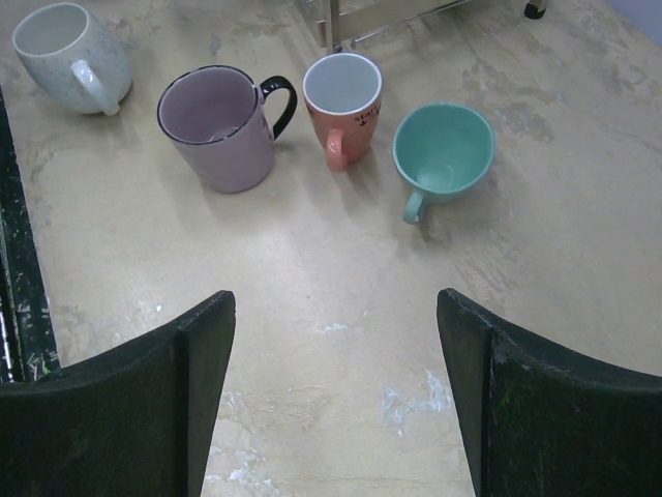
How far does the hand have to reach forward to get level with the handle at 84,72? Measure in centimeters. approx. 29.9 cm
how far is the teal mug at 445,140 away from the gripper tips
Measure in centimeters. approx. 28.7 cm
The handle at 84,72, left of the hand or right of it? left
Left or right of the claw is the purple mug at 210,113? left
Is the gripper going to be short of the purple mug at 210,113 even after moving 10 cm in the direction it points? yep
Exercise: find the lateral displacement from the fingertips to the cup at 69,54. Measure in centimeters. 25.9 cm left
